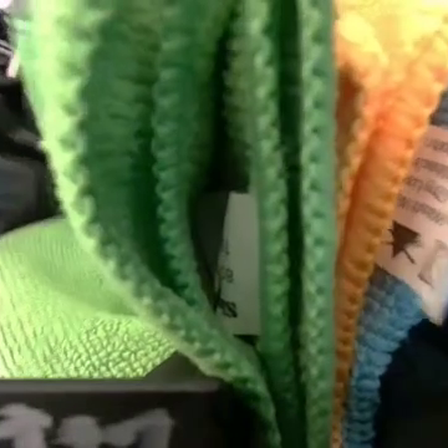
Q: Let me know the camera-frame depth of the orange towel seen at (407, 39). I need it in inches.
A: about 2.9 in
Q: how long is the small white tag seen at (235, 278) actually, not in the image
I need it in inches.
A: about 1.0 in
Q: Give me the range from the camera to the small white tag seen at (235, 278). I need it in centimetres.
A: about 7.6 cm
